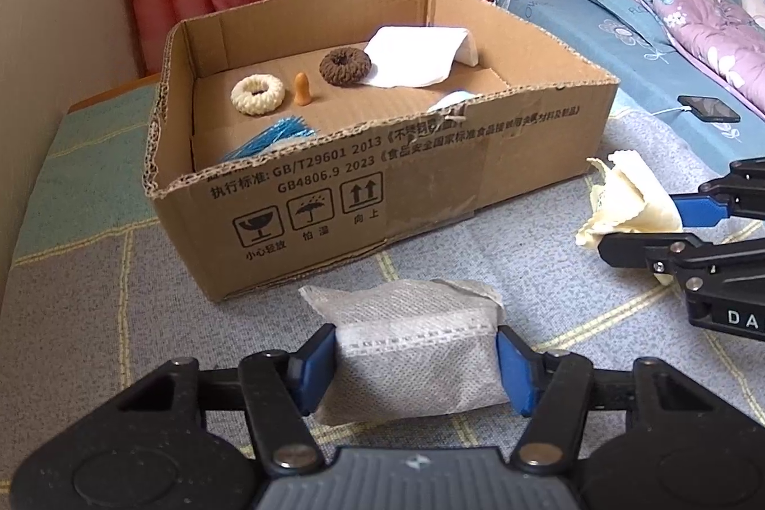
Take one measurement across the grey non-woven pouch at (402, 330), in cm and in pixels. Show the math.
Real size ≈ 5.2 cm
Endpoints: (400, 279), (408, 418)
Size in pixels = √((408 − 400)² + (418 − 279)²) = 139 px
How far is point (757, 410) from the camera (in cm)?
16.3
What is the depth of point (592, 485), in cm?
5.0
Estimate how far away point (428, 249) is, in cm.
22.8
